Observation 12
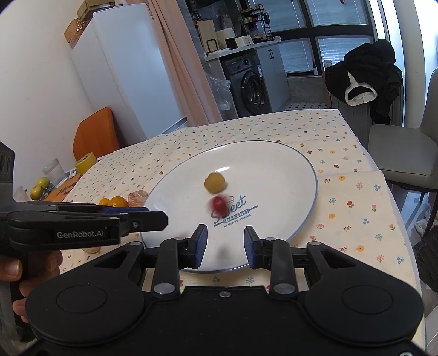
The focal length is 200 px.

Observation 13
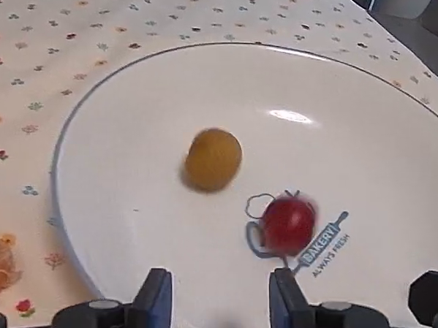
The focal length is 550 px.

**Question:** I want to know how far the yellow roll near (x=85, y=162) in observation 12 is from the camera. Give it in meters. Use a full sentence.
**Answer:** The distance from the camera to the yellow roll near (x=85, y=162) in observation 12 is 0.550 m.

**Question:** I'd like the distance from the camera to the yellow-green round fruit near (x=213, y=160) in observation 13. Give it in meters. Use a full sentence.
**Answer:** The camera sees the yellow-green round fruit near (x=213, y=160) in observation 13 at a depth of 0.245 m.

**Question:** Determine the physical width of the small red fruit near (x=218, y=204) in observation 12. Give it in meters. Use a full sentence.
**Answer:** To grasp the small red fruit near (x=218, y=204) in observation 12, the gripper must open about 0.019 m.

